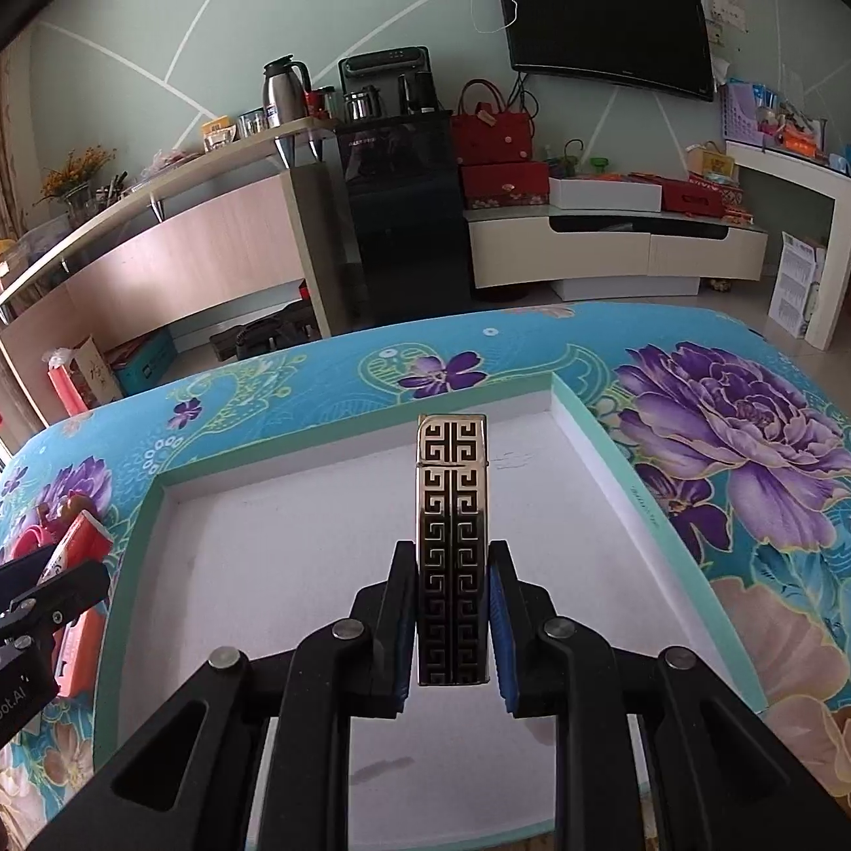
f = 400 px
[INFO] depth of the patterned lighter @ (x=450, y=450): 113 millimetres
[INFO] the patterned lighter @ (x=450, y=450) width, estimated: 19 millimetres
